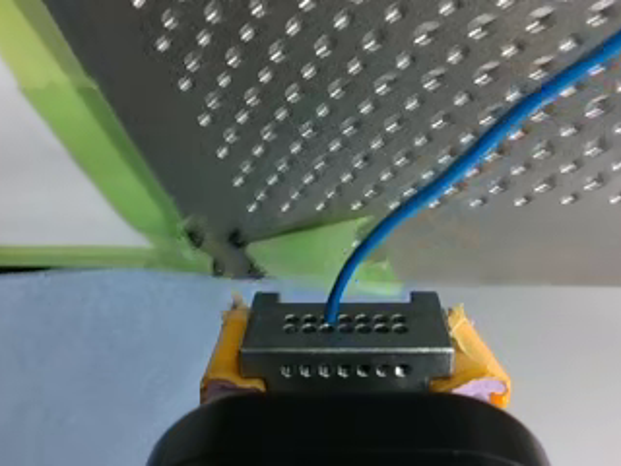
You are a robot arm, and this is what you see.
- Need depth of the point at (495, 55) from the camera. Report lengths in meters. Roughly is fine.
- 0.22 meters.
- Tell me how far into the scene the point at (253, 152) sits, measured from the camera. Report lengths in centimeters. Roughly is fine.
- 30 centimeters.
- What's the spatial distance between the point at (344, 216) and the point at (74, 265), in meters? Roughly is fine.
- 0.23 meters.
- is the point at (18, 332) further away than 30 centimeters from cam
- Yes.
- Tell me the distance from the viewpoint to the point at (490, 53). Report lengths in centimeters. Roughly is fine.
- 22 centimeters.
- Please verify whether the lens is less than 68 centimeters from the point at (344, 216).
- Yes.
